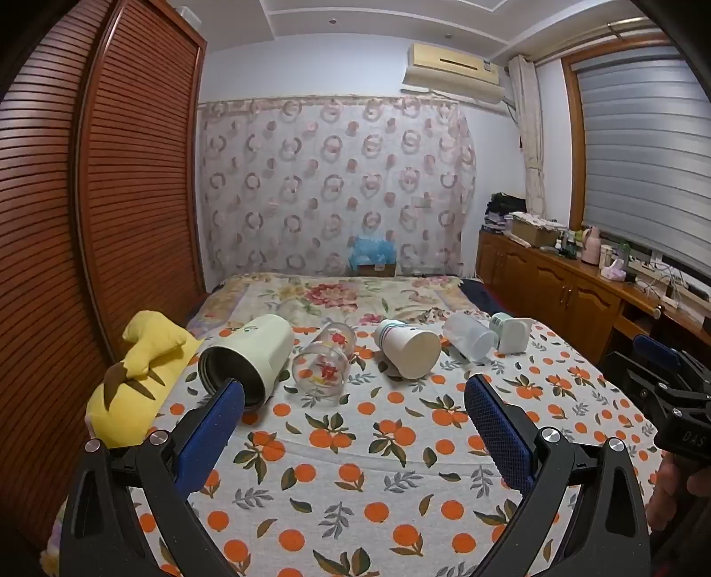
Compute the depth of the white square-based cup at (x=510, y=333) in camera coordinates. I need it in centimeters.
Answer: roughly 40.2cm
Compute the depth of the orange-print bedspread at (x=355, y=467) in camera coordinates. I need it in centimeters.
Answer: roughly 23.2cm
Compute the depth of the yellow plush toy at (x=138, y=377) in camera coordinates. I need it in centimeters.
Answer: roughly 41.8cm
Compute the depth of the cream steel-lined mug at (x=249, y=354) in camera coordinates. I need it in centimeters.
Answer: roughly 26.9cm
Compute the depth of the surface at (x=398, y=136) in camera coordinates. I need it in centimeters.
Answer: roughly 191.8cm
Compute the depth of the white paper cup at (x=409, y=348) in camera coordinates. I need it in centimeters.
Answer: roughly 34.0cm
